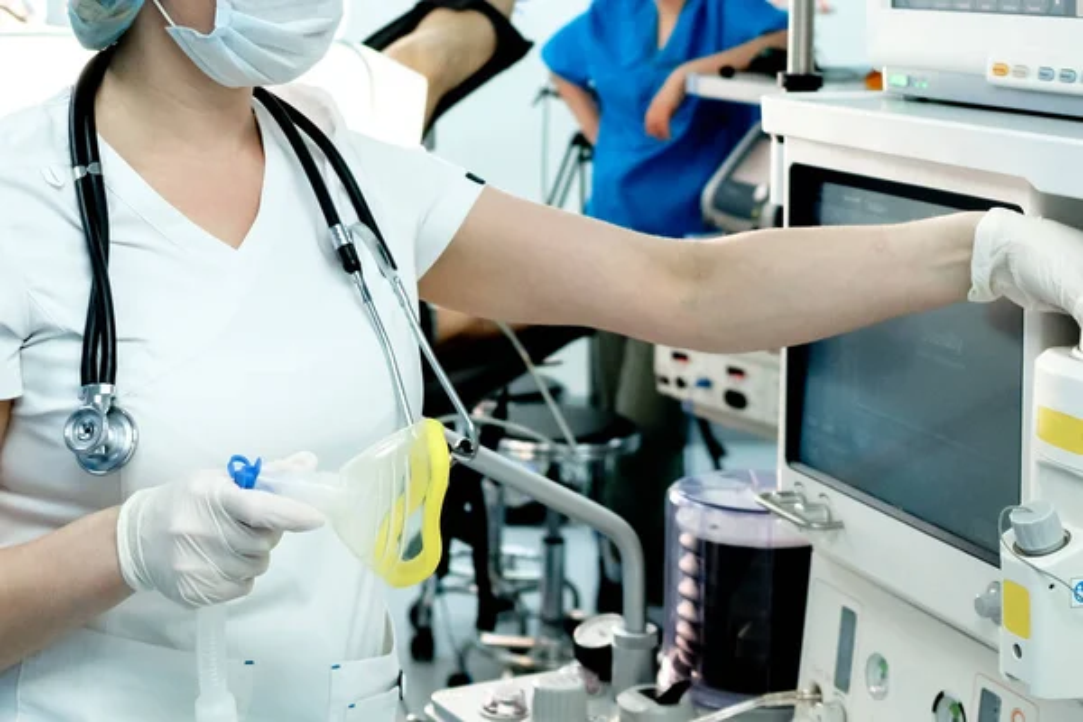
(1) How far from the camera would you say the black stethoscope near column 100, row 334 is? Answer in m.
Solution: 1.76 meters
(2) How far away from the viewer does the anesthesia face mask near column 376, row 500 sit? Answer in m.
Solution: 1.72 meters
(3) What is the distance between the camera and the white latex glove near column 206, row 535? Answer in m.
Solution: 1.66 meters
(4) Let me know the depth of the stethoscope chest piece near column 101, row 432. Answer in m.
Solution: 1.72 meters
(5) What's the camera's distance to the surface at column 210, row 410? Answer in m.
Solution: 1.81 meters
